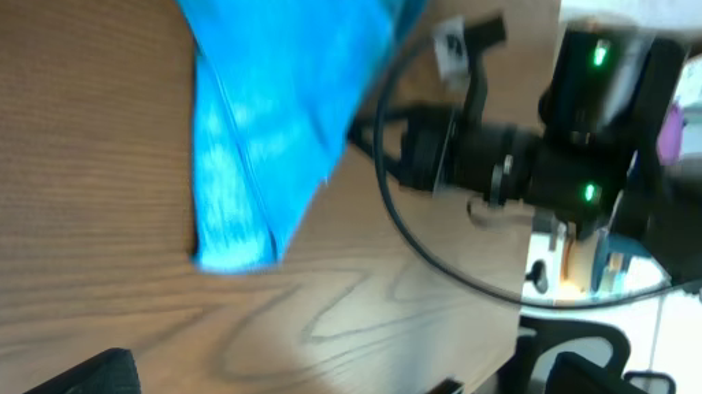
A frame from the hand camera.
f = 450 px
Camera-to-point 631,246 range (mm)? 278 mm.
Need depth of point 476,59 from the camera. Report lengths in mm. 329 mm.
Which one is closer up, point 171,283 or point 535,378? Point 171,283.
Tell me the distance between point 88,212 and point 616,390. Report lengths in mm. 239 mm.
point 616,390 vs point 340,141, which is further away Point 340,141.
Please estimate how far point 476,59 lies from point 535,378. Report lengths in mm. 1804 mm.
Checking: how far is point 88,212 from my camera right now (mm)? 227 mm.
